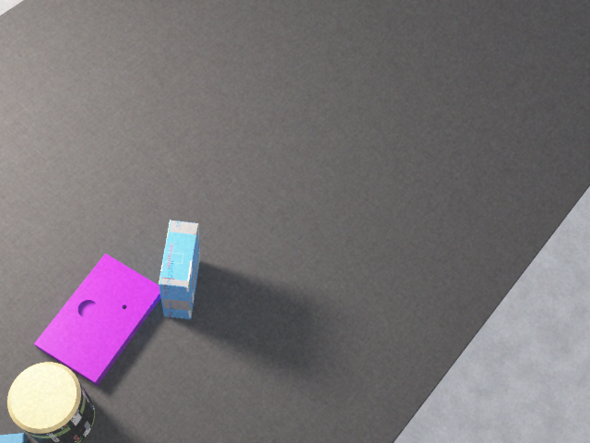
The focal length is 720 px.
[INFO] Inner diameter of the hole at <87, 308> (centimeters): 2.4
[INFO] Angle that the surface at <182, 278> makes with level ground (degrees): 0
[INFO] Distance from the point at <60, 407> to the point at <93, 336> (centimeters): 14.0
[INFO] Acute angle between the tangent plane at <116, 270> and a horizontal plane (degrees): 0
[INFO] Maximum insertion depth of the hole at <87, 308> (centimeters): 0.6
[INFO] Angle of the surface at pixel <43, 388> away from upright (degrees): 90
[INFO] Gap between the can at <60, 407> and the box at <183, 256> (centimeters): 13.0
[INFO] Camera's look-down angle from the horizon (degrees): 63
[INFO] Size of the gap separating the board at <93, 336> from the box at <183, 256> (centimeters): 0.5
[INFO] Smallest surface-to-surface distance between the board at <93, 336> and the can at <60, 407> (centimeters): 1.3
